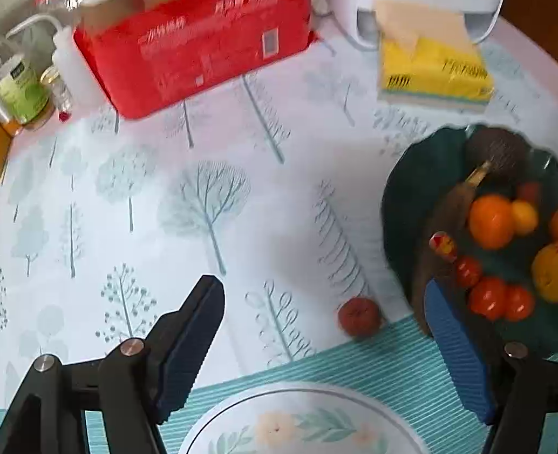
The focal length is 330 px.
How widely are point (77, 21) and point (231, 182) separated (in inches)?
9.43

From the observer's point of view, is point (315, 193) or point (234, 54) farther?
point (234, 54)

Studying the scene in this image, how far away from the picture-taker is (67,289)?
290 mm

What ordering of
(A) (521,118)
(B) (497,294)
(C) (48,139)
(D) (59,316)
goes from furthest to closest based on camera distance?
(C) (48,139), (A) (521,118), (D) (59,316), (B) (497,294)

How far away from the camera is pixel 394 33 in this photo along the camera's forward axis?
302 mm

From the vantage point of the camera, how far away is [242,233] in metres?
0.297

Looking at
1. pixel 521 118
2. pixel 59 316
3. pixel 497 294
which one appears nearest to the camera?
pixel 497 294

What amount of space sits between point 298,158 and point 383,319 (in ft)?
0.574

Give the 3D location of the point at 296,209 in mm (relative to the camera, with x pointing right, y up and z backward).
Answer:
(16, 16, -301)

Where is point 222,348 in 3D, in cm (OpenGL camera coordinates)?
(-4.7, -9.7, -25.2)

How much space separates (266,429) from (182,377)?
0.177 metres

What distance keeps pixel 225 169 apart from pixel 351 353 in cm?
21.1

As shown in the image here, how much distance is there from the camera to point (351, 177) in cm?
30.9

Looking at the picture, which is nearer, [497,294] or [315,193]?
[497,294]

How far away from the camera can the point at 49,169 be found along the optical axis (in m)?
0.372

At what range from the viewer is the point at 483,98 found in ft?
1.000

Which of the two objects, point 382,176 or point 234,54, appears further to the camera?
point 234,54

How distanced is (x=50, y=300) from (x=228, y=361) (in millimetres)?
207

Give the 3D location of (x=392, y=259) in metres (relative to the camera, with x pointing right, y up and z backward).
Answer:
(0.086, -0.026, -0.242)

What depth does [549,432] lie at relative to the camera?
0.170 m

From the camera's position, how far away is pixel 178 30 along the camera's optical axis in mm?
295

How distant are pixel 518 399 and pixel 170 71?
401 mm

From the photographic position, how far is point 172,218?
313mm
